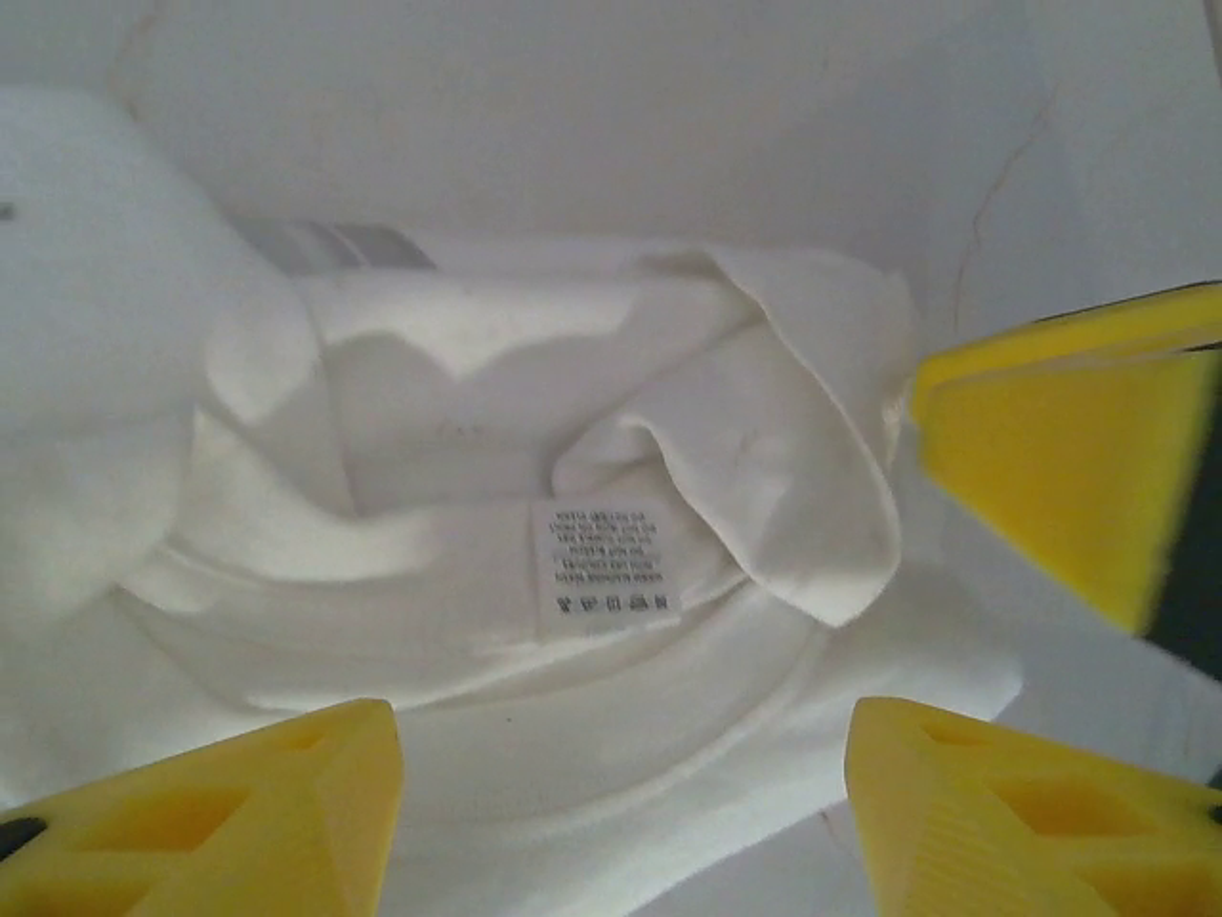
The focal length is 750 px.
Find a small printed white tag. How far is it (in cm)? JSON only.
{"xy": [600, 549], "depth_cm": 15.0}
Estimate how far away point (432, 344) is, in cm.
14.3
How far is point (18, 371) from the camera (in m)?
0.104
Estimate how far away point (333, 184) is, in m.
0.172
